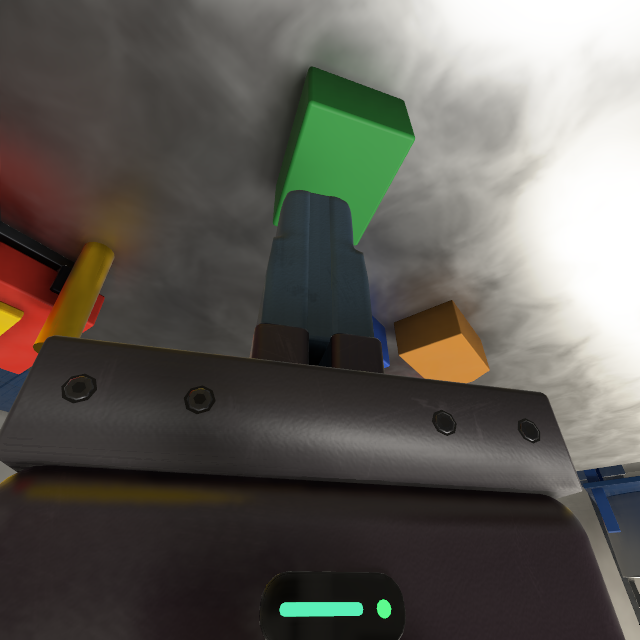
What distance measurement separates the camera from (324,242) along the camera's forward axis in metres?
0.10

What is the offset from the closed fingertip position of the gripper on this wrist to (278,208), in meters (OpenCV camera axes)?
(-0.019, -0.037, 0.090)

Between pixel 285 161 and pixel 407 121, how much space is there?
7.0 centimetres

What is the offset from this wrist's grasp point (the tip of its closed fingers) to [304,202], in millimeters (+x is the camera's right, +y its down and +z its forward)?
(0, -6, -21)

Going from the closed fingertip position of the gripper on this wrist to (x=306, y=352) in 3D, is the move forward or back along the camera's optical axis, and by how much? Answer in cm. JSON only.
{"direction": "back", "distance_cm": 5.0}

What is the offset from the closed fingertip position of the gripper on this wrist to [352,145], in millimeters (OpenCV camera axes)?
(21, -59, 60)

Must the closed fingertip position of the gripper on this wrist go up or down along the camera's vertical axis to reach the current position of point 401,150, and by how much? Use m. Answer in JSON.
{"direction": "up", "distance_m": 0.057}

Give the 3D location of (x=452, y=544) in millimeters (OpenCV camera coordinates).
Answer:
(20, 34, 57)

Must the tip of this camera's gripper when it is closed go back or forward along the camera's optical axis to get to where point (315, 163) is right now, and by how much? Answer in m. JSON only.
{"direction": "forward", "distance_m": 0.067}

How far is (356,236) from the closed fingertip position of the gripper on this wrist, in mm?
113

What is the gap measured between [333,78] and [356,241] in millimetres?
87

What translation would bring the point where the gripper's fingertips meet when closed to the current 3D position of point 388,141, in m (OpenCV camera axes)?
(0.038, -0.060, 0.058)

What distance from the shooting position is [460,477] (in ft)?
0.21

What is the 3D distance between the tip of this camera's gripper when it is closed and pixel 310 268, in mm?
37

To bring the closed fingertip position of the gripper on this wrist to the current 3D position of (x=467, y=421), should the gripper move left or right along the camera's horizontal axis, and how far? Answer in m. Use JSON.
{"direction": "right", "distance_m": 0.032}

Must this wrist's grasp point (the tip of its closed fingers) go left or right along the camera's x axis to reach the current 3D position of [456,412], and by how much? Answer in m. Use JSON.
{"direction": "right", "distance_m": 0.030}

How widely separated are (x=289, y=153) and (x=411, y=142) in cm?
6.5

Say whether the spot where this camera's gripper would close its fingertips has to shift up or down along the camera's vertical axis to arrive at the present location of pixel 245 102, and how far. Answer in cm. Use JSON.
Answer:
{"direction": "up", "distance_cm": 9.2}

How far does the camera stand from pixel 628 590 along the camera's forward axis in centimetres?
259.7

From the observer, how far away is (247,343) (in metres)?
0.41
